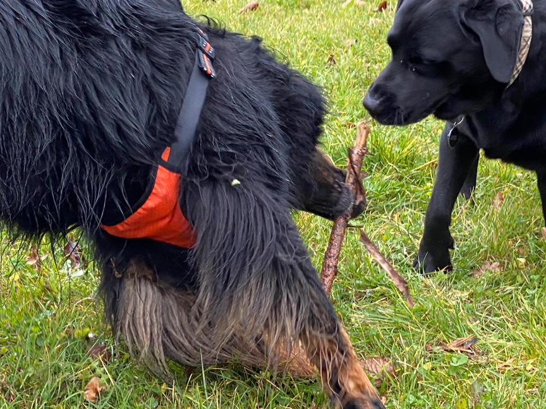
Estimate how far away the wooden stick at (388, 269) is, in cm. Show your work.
Edges: (354, 225), (413, 304)
Real size ~ 37.1 cm
Size in pixels = sqrt((413 - 354)**2 + (304 - 225)**2) = 99 px
Focal length ~ 730 px
Distance = focal length * real size / size in pixels = 730 * 37.1 / 99 = 273.6 cm
